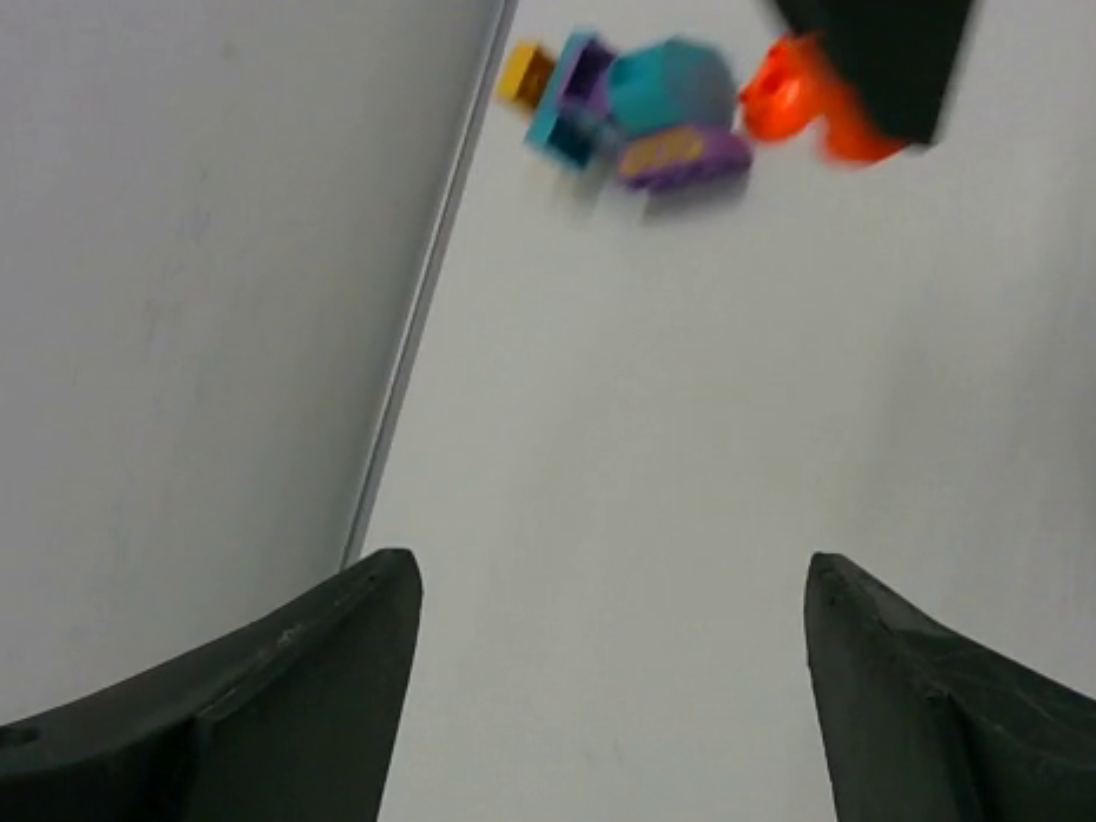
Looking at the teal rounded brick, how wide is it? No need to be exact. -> 4 centimeters.
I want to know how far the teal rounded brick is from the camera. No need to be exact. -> 41 centimeters.
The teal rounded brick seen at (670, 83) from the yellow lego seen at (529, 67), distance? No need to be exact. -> 10 centimeters.
